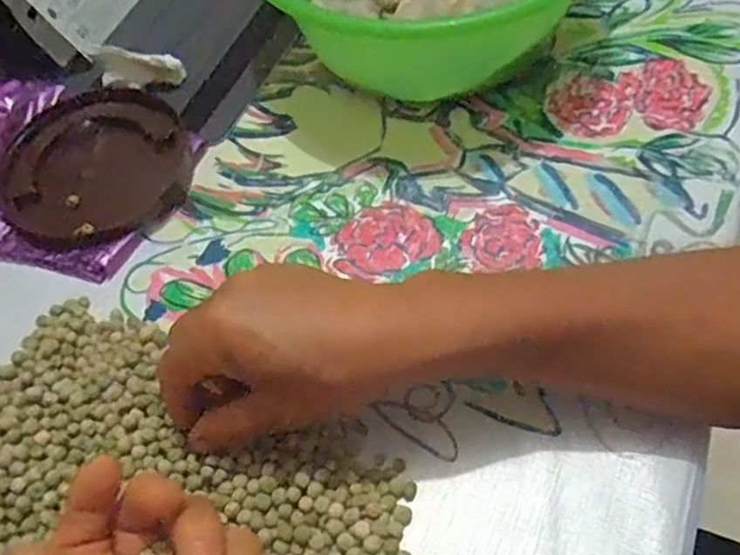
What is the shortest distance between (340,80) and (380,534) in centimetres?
31.2

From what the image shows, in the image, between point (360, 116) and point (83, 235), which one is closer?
point (83, 235)

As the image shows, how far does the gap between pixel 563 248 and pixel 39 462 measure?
292mm

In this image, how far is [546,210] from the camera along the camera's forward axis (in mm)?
381

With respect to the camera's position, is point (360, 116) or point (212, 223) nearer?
point (212, 223)

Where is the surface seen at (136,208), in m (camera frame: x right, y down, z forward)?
(-0.144, -0.042, 0.404)

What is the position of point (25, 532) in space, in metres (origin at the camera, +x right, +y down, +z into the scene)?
(-0.160, 0.119, 0.299)

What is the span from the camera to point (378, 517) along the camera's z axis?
0.942 feet

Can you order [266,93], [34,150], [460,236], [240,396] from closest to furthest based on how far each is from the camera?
[240,396] < [460,236] < [34,150] < [266,93]

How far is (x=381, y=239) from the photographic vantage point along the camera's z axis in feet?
1.256

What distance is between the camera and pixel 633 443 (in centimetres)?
29.8

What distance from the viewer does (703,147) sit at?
390mm

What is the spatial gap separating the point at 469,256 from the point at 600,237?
0.075m

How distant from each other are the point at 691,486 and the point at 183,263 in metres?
0.295

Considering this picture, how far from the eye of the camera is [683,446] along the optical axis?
0.965 ft

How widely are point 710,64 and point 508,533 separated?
0.338 metres

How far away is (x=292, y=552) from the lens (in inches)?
11.07

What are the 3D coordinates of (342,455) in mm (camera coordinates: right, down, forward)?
(-13, 86, 308)

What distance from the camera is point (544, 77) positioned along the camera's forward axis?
442mm

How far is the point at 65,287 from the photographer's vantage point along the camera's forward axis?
37.9 centimetres

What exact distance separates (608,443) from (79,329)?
11.15 inches

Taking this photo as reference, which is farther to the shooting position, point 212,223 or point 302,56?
point 302,56

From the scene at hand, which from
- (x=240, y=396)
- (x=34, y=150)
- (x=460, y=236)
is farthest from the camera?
(x=34, y=150)
